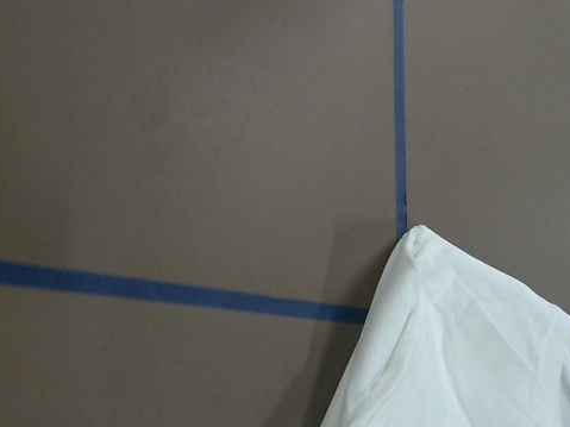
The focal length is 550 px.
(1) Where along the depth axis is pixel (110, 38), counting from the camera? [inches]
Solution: 9.8 inches
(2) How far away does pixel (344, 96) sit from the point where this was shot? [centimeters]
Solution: 32.6 centimeters
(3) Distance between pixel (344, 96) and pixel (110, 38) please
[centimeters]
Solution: 14.0 centimeters
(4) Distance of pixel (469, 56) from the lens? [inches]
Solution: 15.8 inches
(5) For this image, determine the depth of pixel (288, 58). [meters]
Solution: 0.306 meters
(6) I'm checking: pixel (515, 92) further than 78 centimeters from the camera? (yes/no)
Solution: no
